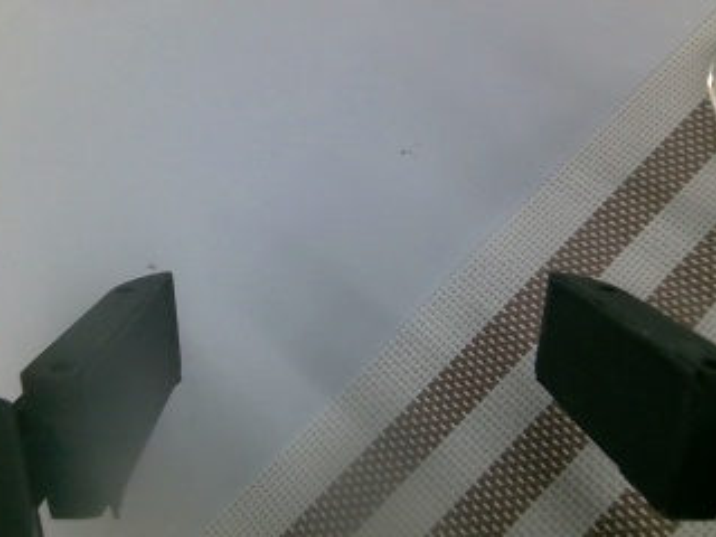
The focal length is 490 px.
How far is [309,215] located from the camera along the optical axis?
142 millimetres

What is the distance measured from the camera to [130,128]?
0.157 meters

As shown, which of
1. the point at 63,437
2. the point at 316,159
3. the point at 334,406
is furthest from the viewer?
the point at 316,159

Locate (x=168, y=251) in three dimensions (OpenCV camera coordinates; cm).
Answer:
(-5.7, -0.5, 14.2)

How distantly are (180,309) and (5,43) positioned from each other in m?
0.136

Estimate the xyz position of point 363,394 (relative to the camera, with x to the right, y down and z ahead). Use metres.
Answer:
(0.001, 0.032, 0.125)

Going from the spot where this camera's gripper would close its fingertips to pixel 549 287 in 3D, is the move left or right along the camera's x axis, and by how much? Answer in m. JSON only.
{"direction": "right", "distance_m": 0.036}

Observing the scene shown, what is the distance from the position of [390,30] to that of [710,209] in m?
0.104

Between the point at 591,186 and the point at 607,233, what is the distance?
0.014 metres

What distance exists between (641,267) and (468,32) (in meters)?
0.087

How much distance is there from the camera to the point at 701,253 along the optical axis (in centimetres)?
12.9

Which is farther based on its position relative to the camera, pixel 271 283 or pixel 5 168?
pixel 5 168

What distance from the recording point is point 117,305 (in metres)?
0.080

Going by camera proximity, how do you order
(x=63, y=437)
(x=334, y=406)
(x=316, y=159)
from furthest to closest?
(x=316, y=159), (x=334, y=406), (x=63, y=437)

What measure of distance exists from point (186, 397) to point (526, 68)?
0.137 m

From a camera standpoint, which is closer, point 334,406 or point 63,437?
point 63,437

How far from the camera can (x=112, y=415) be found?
0.230 ft

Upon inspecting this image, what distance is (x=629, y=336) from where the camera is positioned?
0.076 metres

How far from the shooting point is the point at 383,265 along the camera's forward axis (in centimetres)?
13.5

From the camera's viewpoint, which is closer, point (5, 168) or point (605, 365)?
point (605, 365)

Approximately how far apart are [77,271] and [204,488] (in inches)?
3.00

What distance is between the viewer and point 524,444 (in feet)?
0.390

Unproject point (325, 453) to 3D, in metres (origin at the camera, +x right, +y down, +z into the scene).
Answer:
(-0.008, 0.046, 0.122)

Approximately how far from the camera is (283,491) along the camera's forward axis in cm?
12.0

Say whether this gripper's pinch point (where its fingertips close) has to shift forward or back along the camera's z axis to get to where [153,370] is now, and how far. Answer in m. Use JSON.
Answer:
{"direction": "back", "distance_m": 0.029}

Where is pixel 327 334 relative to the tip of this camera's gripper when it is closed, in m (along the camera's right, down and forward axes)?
(-0.007, 0.011, 0.018)

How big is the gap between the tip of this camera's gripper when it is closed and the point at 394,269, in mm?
25
